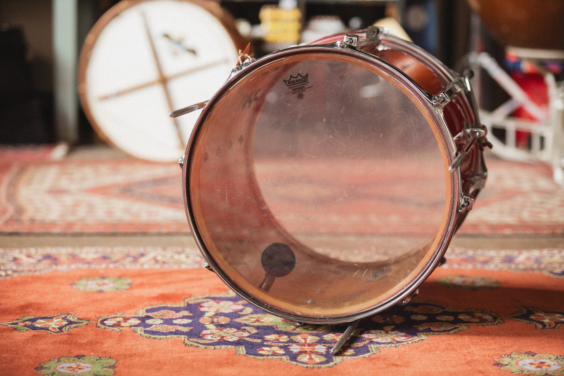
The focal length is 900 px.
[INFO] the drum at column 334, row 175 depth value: 1.47 m.
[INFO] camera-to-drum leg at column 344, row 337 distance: 1.36 m.
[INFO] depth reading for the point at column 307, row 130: 1.40 m.
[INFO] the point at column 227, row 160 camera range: 1.44 m.
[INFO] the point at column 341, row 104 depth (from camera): 1.38 m.
